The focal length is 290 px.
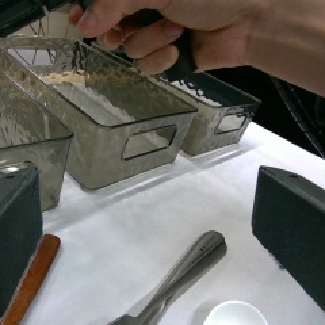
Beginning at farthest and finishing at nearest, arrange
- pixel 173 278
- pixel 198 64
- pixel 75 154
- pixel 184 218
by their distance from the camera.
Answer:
pixel 184 218 > pixel 75 154 > pixel 173 278 > pixel 198 64

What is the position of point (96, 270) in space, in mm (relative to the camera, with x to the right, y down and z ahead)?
(-50, 82, 219)

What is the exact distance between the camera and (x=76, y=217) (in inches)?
10.10

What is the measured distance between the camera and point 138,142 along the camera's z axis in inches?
15.79

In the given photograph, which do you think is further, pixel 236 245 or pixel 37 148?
pixel 236 245

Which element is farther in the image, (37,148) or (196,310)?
(196,310)

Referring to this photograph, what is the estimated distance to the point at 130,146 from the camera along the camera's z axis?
38.4 cm

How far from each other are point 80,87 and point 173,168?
0.807ft

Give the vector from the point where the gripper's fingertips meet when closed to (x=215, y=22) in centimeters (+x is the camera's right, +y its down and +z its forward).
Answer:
(3.7, -9.3, 7.0)

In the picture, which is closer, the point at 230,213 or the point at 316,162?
the point at 230,213

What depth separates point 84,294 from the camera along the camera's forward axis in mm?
200

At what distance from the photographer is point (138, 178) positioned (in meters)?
0.338

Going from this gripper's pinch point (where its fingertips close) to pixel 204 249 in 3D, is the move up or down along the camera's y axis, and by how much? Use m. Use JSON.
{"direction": "down", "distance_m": 0.072}

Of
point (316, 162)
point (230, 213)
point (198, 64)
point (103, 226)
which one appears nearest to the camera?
point (198, 64)

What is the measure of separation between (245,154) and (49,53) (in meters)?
0.357

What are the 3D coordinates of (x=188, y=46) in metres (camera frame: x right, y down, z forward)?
(0.017, -0.080, 0.207)

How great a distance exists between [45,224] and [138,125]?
4.85 inches

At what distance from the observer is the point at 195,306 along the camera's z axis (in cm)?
22.5

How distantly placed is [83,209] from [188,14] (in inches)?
7.17

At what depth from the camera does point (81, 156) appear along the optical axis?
0.276 meters

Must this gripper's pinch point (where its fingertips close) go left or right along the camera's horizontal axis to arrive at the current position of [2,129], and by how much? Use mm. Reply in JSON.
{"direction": "left", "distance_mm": 172}

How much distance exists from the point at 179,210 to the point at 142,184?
1.95 inches

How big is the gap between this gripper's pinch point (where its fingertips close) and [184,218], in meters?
0.201

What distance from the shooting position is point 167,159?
0.372 m

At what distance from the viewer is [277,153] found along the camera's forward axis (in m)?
0.533

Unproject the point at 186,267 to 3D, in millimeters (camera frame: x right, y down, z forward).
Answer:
(19, 88, 249)

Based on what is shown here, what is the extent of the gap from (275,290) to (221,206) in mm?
104
